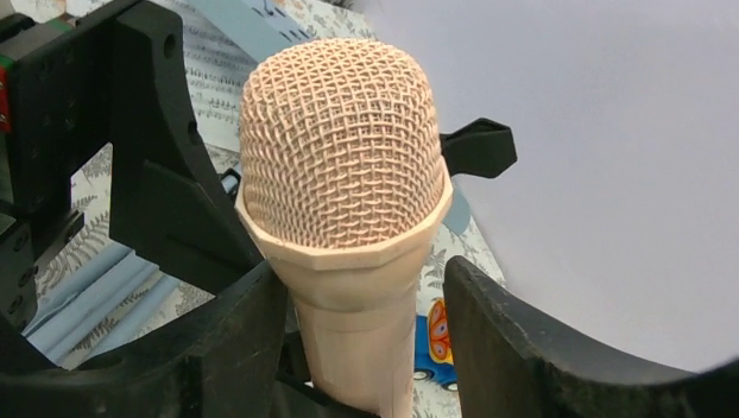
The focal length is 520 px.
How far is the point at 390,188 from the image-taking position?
0.103m

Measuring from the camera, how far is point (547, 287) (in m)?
0.664

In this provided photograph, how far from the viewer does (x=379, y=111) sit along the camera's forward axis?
99 mm

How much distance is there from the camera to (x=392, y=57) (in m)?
0.108

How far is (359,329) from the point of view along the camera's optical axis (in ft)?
0.426

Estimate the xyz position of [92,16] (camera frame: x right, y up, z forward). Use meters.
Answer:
(-0.079, 0.055, 0.144)

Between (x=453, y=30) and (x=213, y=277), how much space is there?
64.3cm

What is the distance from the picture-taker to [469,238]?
70.1 centimetres

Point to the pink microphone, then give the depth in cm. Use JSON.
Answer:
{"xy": [343, 168], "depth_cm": 10.0}

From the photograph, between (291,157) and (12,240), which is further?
(12,240)

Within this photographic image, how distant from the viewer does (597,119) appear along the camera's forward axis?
0.609 meters

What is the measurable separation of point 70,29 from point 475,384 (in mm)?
137

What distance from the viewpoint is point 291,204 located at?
10.3 cm

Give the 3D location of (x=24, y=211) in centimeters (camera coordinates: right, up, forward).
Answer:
(-10.1, -0.1, 14.9)

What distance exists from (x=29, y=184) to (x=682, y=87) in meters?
0.599

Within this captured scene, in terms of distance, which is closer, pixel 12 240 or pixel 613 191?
pixel 12 240

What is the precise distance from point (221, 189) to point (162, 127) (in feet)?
0.106

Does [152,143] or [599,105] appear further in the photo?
[599,105]
